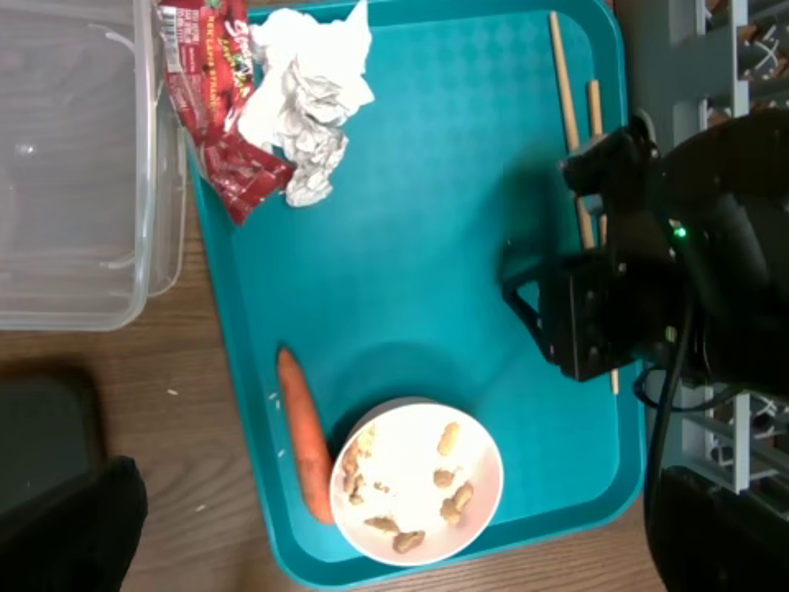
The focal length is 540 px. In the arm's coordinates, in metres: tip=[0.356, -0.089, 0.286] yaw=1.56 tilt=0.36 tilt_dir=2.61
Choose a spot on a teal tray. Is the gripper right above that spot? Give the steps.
Teal tray: at (355, 277)
Going straight down, the gripper lands at: (322, 285)
Error right in the picture ≈ 0.023 m
Error up in the picture ≈ 0.005 m
Picture right, in the arm's axes = (cos(yaw), sin(yaw)) = (cos(1.56), sin(1.56)) = (0.011, 1.000)
Picture up, in the arm's axes = (-sin(yaw), cos(yaw)) = (-1.000, 0.011)
Move = error right * picture right + error up * picture up = 0.023 * (0.011, 1.000) + 0.005 * (-1.000, 0.011) = (-0.005, 0.023) m
Target = tip + move = (0.356, -0.089) + (-0.005, 0.023) = (0.351, -0.066) m
Distance to move = sqrt((-0.005)^2 + 0.023^2) = 0.024 m
Lined up (within 0.02 m)? 0.024 >= 0.02, so no
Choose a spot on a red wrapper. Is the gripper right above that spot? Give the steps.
Red wrapper: at (245, 173)
Going straight down, the gripper lands at: (322, 285)
Error right in the picture ≈ -0.048 m
Error up in the picture ≈ 0.073 m
Picture right, in the arm's axes = (cos(yaw), sin(yaw)) = (cos(1.56), sin(1.56)) = (0.011, 1.000)
Picture up, in the arm's axes = (-sin(yaw), cos(yaw)) = (-1.000, 0.011)
Move = error right * picture right + error up * picture up = -0.048 * (0.011, 1.000) + 0.073 * (-1.000, 0.011) = (-0.074, -0.047) m
Target = tip + move = (0.356, -0.089) + (-0.074, -0.047) = (0.282, -0.136) m
Distance to move = sqrt((-0.074)^2 + (-0.047)^2) = 0.088 m
Lined up (within 0.02 m)? 0.088 >= 0.02, so no
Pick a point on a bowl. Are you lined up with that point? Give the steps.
Bowl: at (410, 420)
Going straight down, the gripper lands at: (322, 285)
Error right in the picture ≈ 0.061 m
Error up in the picture ≈ -0.098 m
Picture right, in the arm's axes = (cos(yaw), sin(yaw)) = (cos(1.56), sin(1.56)) = (0.011, 1.000)
Picture up, in the arm's axes = (-sin(yaw), cos(yaw)) = (-1.000, 0.011)
Move = error right * picture right + error up * picture up = 0.061 * (0.011, 1.000) + (-0.098) * (-1.000, 0.011) = (0.099, 0.060) m
Target = tip + move = (0.356, -0.089) + (0.099, 0.060) = (0.455, -0.029) m
Distance to move = sqrt(0.099^2 + 0.060^2) = 0.116 m
Lined up (within 0.02 m)? 0.116 >= 0.02, so no
